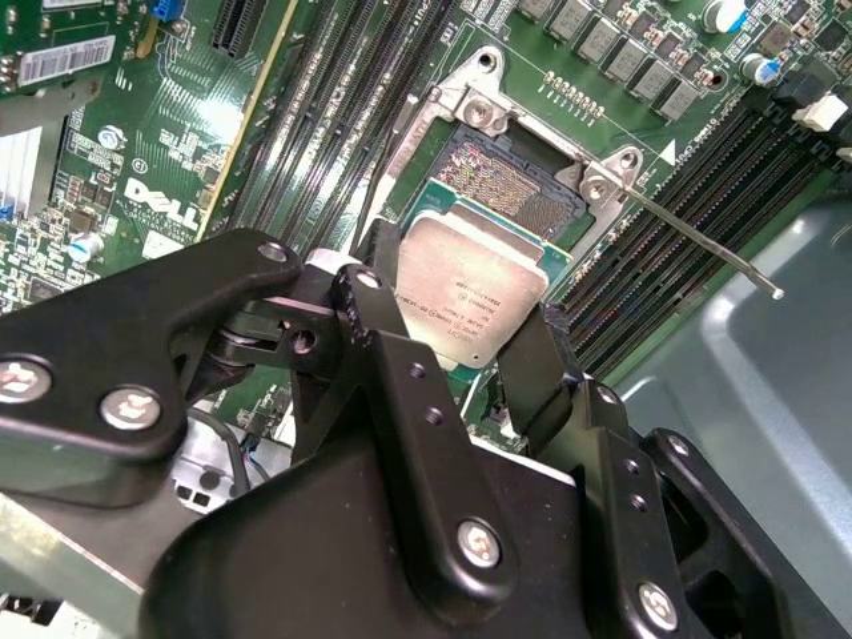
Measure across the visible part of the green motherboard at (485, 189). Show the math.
True size ≈ 26.5 cm
Opposite edges: (51, 189), (824, 189)
Size in pixels = 824 - 51 = 773 px
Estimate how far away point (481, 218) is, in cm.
13.8
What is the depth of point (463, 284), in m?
0.145
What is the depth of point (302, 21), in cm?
13.7
